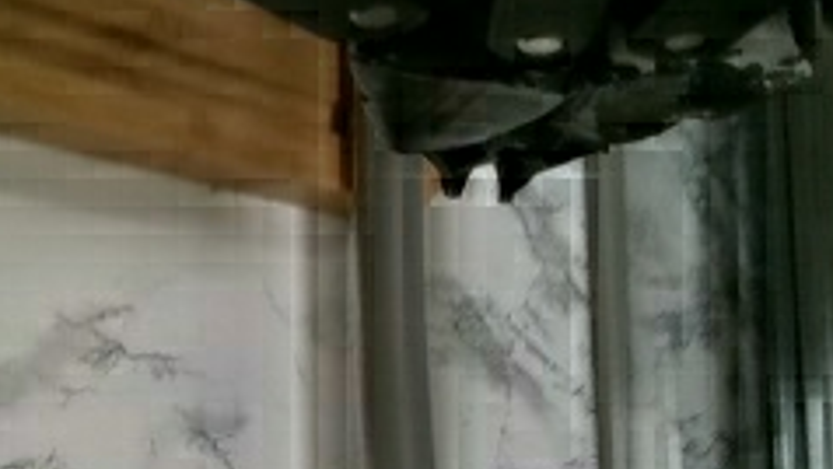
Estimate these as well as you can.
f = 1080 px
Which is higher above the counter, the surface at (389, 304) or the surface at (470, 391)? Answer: The surface at (389, 304)
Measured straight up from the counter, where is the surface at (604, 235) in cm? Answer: 7.8 centimetres
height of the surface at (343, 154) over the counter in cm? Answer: 1.7 centimetres
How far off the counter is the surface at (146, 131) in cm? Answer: 1.7 centimetres
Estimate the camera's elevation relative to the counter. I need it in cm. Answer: 22.9 centimetres
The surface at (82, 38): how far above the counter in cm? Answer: 1.7 centimetres
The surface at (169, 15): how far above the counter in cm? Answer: 1.7 centimetres
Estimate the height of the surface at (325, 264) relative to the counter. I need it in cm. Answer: 0.0 centimetres
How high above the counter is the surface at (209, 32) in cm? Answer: 1.8 centimetres
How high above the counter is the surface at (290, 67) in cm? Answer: 1.8 centimetres
